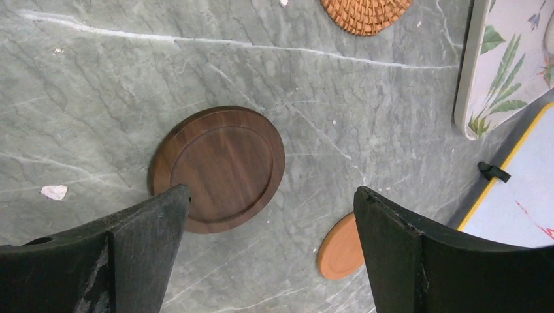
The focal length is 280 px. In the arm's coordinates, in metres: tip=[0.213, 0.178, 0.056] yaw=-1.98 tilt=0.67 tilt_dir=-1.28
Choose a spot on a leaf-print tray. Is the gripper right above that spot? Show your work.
Leaf-print tray: pixel (508, 61)
Spot straight below the gripper: (237, 157)
Gap right in the image: about 0.337 m
Gap up in the image: about 0.036 m
Image right, in the arm's axes = (cos(yaw), sin(yaw)) = (cos(-1.98), sin(-1.98)) = (-0.398, -0.917)
Image up, in the arm's axes = (-sin(yaw), cos(yaw)) = (0.917, -0.398)
Move = gap right * image right + gap up * image up = 0.337 * (-0.398, -0.917) + 0.036 * (0.917, -0.398) = (-0.101, -0.323) m
Target = tip + move = (0.213, 0.178) + (-0.101, -0.323) = (0.112, -0.145) m
Distance to move = sqrt((-0.101)^2 + (-0.323)^2) = 0.338 m
Lined up (within 0.02 m)? 0.338 >= 0.02, so no
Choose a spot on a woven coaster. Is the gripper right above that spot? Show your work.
Woven coaster: pixel (362, 16)
Spot straight below the gripper: (237, 157)
Gap right in the image: about 0.095 m
Gap up in the image: about 0.083 m
Image right, in the arm's axes = (cos(yaw), sin(yaw)) = (cos(-1.98), sin(-1.98)) = (-0.398, -0.917)
Image up, in the arm's axes = (-sin(yaw), cos(yaw)) = (0.917, -0.398)
Move = gap right * image right + gap up * image up = 0.095 * (-0.398, -0.917) + 0.083 * (0.917, -0.398) = (0.038, -0.120) m
Target = tip + move = (0.213, 0.178) + (0.038, -0.120) = (0.251, 0.058) m
Distance to move = sqrt(0.038^2 + (-0.120)^2) = 0.126 m
Lined up (within 0.02 m)? 0.126 >= 0.02, so no
